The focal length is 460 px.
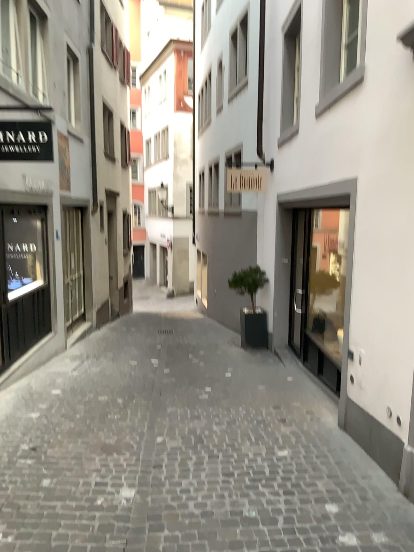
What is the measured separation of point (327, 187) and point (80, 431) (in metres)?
3.22

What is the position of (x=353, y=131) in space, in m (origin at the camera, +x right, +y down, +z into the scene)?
(1.23, -1.20, 3.88)

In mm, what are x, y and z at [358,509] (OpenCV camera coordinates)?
(922, 1442, 2836)

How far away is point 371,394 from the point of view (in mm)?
3586

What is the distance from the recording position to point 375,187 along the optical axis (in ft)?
11.3

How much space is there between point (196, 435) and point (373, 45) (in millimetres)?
3467

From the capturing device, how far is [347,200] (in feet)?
13.4

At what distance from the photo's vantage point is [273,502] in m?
2.94

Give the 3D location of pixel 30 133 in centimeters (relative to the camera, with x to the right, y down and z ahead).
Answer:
(-171, -136, 445)

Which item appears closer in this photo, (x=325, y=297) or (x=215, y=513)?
(x=215, y=513)

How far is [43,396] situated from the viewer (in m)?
4.97

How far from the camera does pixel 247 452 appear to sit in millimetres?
3662

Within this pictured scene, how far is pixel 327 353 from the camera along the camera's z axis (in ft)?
15.6

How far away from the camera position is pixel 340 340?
4.25 metres

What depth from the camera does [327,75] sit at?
14.9 feet

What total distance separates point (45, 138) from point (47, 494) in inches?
125

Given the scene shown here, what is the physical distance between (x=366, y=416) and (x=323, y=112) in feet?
9.52

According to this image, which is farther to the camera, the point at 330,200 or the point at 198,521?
the point at 330,200

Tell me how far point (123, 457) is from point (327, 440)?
5.55 ft

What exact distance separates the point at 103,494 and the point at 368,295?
242 centimetres
